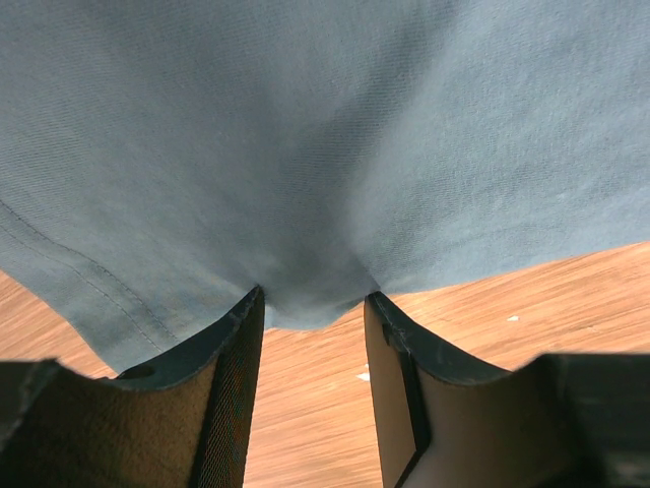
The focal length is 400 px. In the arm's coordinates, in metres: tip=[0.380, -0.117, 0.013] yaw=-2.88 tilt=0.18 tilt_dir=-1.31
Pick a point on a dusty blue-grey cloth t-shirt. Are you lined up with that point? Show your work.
Dusty blue-grey cloth t-shirt: pixel (323, 153)
Going straight down, the gripper lands at: (316, 295)
Offset right in the image ≈ 0.003 m
Offset up in the image ≈ 0.060 m
Image right, in the arm's axes = (cos(yaw), sin(yaw)) = (cos(-2.88), sin(-2.88)) = (-0.966, -0.259)
Image up, in the arm's axes = (-sin(yaw), cos(yaw)) = (0.259, -0.966)
Move = offset right * image right + offset up * image up = 0.003 * (-0.966, -0.259) + 0.060 * (0.259, -0.966) = (0.013, -0.059) m
New position = tip + move = (0.380, -0.117) + (0.013, -0.059) = (0.393, -0.176) m
Length of the move = sqrt(0.013^2 + (-0.059)^2) = 0.060 m
Lined up (within 0.02 m)? 0.060 >= 0.02, so no
